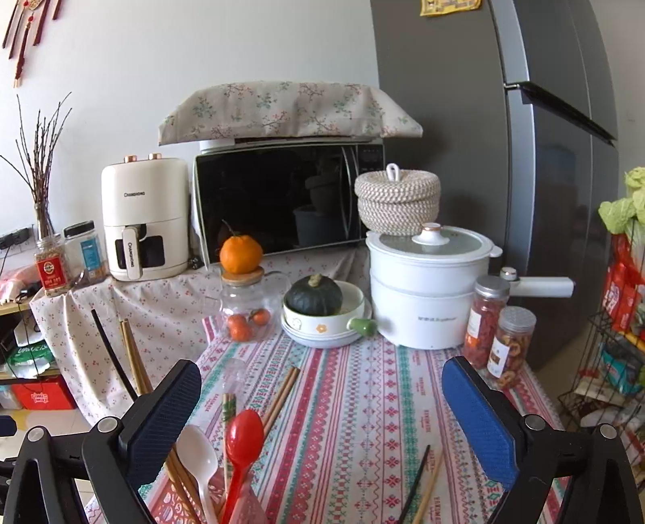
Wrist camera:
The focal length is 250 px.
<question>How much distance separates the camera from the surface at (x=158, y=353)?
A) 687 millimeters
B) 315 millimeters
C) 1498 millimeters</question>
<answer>A</answer>
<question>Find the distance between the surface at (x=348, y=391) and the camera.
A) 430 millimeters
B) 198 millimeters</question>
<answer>A</answer>
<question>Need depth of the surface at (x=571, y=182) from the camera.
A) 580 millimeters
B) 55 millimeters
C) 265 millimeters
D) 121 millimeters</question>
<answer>A</answer>
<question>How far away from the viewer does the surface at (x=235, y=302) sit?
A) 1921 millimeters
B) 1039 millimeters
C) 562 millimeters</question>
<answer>C</answer>
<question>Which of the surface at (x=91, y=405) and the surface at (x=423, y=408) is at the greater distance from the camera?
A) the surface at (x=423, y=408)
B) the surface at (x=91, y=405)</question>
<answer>B</answer>
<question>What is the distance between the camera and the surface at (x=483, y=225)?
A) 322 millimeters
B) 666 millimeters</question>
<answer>B</answer>
